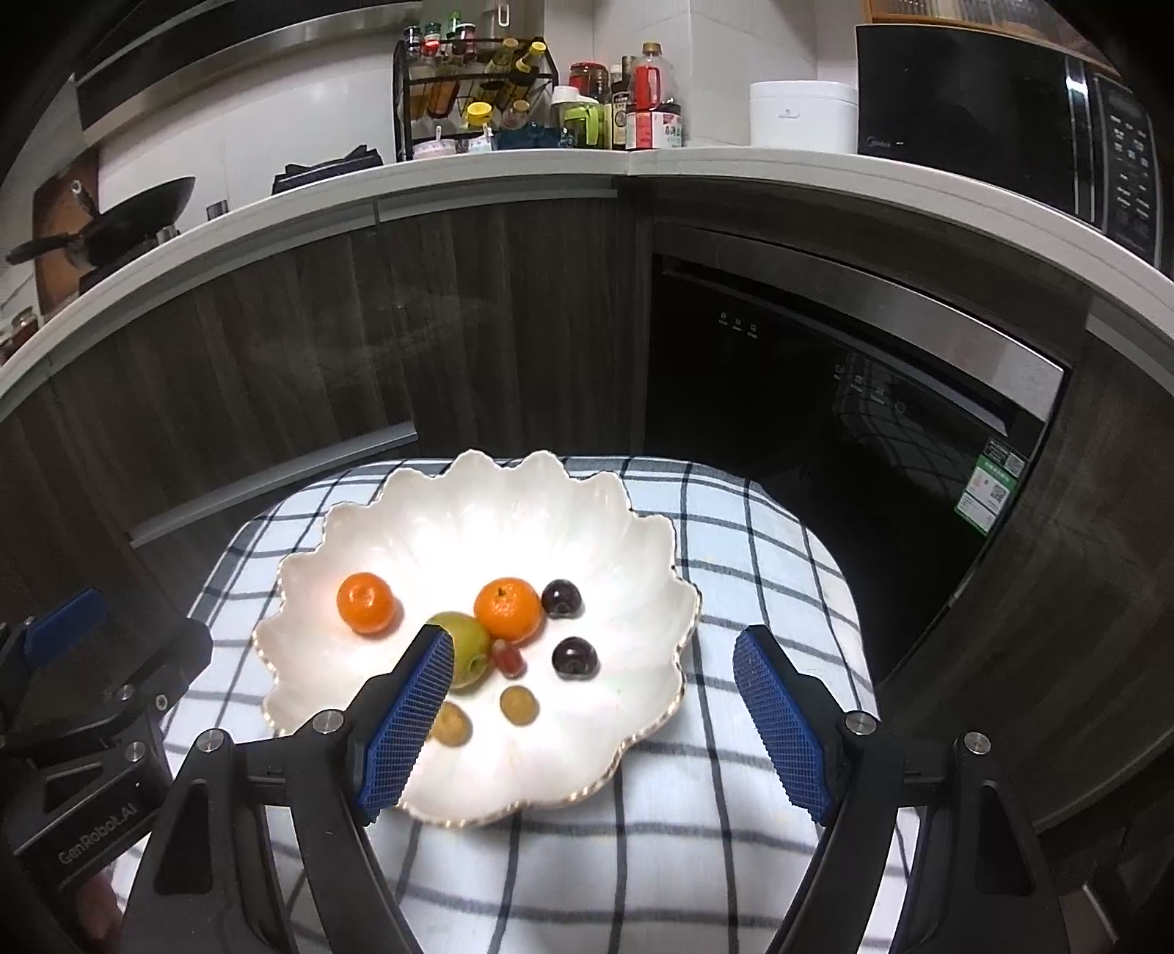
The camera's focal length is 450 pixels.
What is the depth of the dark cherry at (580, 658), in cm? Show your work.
Actual size ≈ 2.8 cm
Endpoints: (552, 658), (597, 658)
Apparent size = 597 − 552 = 45 px
Depth = focal length × actual size / apparent size = 450 × 2.8 / 45 = 28.0 cm
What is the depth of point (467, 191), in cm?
48.6
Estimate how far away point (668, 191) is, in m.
0.53
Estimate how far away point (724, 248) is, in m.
0.49
